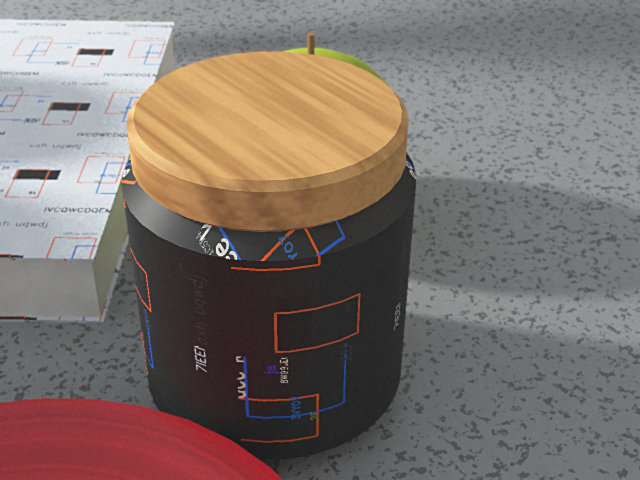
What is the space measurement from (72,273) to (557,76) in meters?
0.282

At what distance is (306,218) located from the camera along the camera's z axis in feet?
0.763

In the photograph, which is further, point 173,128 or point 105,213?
point 105,213

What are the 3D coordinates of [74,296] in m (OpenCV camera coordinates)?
(-0.084, 0.019, 0.329)

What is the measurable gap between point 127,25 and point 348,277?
0.891ft

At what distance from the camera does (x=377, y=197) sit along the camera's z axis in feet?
0.796

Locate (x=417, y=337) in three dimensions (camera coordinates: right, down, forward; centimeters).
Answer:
(3.3, 3.3, 32.9)

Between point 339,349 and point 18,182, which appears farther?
point 18,182

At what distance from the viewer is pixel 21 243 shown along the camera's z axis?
323 mm

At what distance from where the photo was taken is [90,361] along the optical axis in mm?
318

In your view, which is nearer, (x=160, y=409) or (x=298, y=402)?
(x=298, y=402)

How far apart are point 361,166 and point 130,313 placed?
0.136 meters

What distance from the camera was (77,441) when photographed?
0.271 m

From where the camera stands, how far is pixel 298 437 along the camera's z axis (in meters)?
0.273

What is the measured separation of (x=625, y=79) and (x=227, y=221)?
322 mm

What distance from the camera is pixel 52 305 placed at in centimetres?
33.2

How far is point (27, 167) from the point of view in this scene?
1.189ft
